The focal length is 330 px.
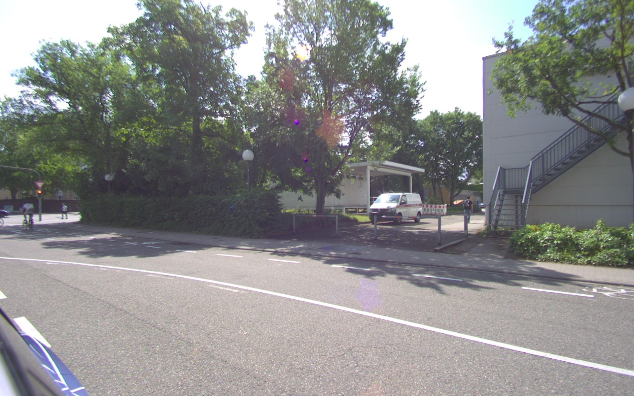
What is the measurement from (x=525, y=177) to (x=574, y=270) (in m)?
8.37

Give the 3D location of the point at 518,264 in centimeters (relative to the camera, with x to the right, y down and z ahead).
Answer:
(489, 155, 780)

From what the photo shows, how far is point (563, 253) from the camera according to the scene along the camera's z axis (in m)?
8.11

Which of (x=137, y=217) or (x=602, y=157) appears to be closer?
(x=602, y=157)

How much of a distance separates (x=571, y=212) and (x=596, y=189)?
1.16 metres

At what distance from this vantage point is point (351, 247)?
432 inches

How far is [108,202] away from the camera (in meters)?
24.2

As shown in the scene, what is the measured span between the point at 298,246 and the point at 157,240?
7374 mm

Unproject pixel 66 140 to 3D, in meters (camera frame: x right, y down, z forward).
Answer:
(-19.04, -4.30, 25.59)

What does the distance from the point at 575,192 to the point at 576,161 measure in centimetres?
158

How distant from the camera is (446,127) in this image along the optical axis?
43.1 meters

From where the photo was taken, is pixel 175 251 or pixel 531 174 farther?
pixel 531 174

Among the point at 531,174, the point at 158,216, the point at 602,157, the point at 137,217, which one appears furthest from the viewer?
the point at 137,217

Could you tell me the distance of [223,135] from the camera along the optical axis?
22.1 m

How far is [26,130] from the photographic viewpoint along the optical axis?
26.9m

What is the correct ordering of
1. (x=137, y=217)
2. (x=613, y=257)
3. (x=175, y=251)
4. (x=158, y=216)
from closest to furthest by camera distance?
(x=613, y=257), (x=175, y=251), (x=158, y=216), (x=137, y=217)

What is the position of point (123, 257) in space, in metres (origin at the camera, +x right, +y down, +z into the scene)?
(-5.56, 1.73, 9.71)

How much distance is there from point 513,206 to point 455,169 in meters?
28.7

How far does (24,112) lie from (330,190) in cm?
2446

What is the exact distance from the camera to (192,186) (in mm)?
20826

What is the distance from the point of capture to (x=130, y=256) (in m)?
9.98

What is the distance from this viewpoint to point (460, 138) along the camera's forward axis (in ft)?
138

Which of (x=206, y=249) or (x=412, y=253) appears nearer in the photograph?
(x=412, y=253)
